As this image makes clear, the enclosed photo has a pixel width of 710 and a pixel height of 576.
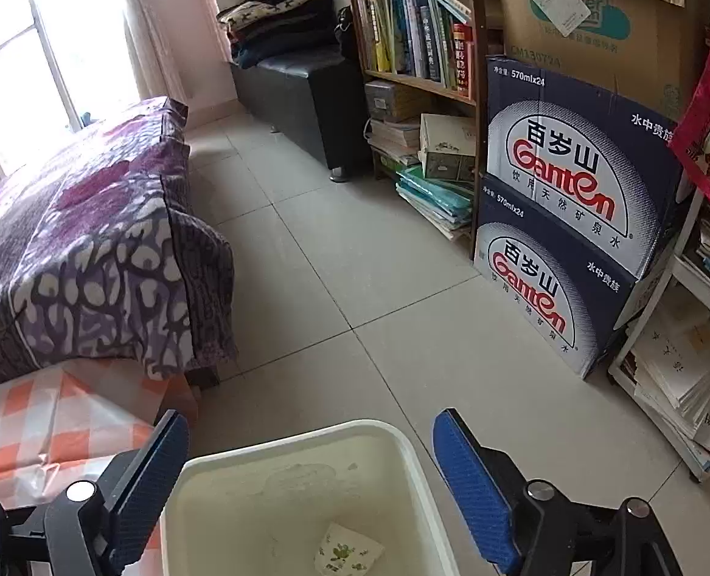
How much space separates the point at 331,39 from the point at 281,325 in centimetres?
134.5

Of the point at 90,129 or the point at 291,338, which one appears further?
the point at 90,129

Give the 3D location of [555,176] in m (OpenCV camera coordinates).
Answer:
(0.320, -0.181, 0.518)

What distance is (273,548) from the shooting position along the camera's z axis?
40.8cm

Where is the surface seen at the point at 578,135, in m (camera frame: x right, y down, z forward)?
(0.325, -0.223, 0.439)

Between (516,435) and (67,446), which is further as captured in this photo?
(516,435)

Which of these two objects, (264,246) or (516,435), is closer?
(516,435)

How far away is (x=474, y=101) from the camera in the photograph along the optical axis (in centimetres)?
61.4

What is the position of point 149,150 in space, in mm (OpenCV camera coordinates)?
(-430, -307, 683)

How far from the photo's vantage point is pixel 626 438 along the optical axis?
1.597ft

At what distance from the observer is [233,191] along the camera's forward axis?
50.15 inches

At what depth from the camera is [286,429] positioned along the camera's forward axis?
58.3 centimetres

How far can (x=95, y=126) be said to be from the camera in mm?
1250

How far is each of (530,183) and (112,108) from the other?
248.5 centimetres

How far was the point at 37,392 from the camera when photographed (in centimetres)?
35.2

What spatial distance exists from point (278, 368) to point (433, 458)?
1.068 ft

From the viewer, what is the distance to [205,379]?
0.63 meters

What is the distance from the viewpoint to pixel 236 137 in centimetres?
174.8

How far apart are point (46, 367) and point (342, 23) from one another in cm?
105.2

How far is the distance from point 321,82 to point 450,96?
0.43 m

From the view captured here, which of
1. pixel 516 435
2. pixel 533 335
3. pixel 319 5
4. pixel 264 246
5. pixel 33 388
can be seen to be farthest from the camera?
pixel 319 5

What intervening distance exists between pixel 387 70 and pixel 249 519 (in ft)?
3.35

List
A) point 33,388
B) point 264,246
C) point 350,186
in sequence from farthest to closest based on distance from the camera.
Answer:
point 350,186, point 264,246, point 33,388
